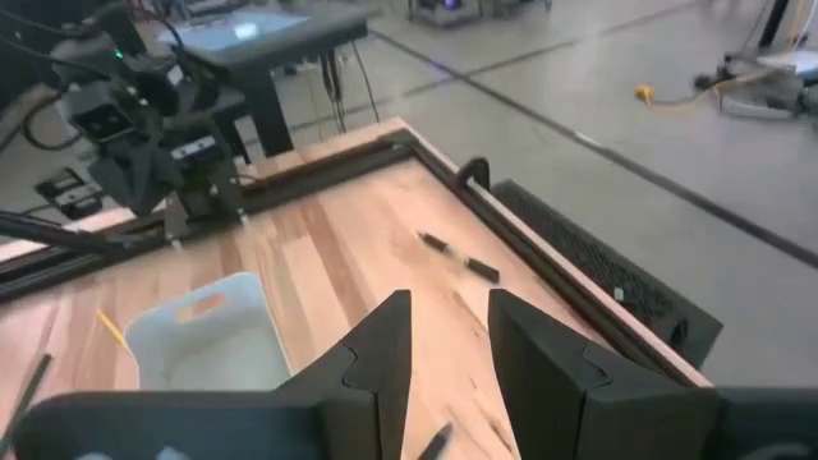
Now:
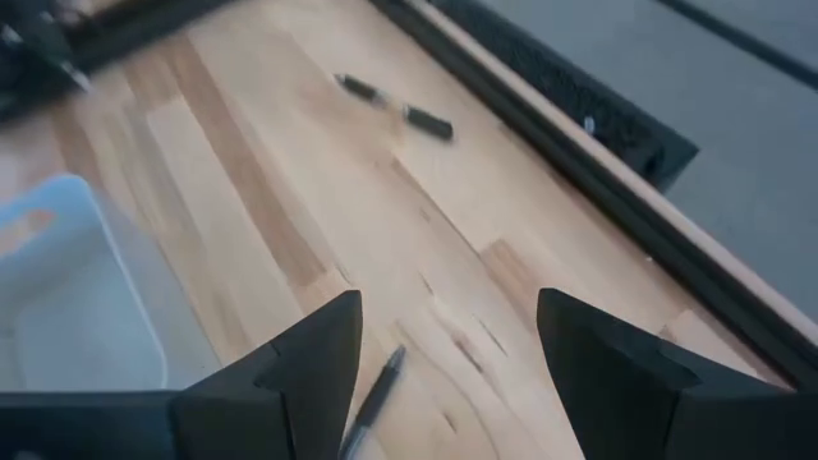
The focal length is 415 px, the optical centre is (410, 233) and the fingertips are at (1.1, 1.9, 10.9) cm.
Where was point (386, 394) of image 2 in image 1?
[436, 456]
